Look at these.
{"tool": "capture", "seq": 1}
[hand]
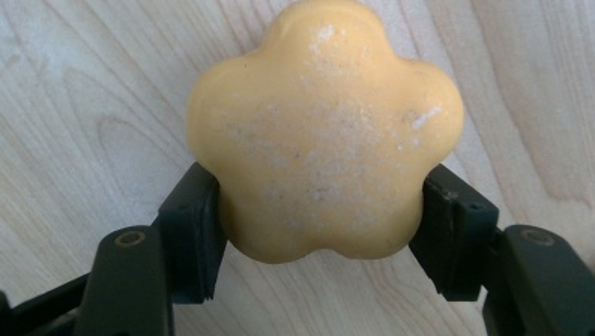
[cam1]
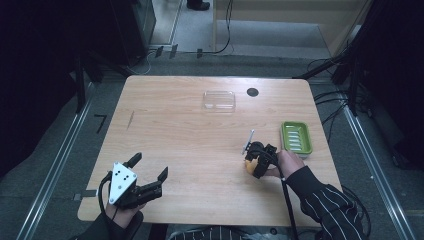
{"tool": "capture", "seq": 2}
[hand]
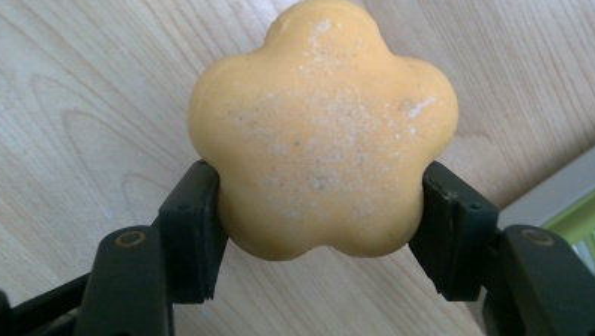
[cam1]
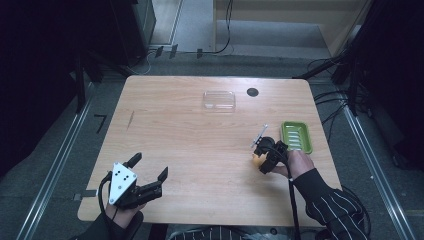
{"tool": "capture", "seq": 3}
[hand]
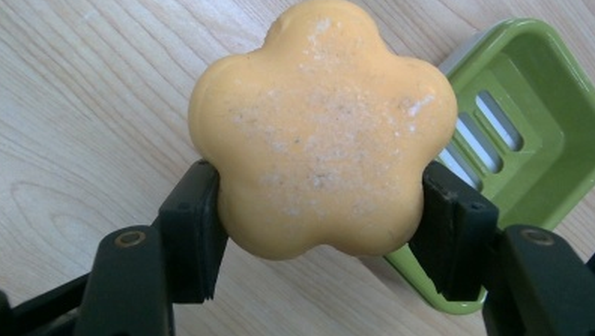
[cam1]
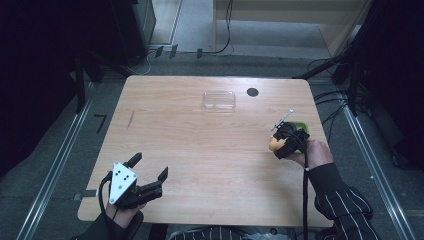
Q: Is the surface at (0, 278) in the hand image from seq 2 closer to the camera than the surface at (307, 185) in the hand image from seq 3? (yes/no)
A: no
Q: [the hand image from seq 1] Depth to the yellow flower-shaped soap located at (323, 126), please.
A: approx. 2.6 inches
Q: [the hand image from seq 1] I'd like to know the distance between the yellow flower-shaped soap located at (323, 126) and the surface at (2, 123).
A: approx. 3.7 inches
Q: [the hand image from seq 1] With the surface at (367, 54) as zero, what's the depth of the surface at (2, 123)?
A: approx. 1.1 inches
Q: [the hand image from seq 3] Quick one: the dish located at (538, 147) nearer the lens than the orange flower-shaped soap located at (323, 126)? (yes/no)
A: no
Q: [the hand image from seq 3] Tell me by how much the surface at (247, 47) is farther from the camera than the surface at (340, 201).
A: approx. 3.4 inches
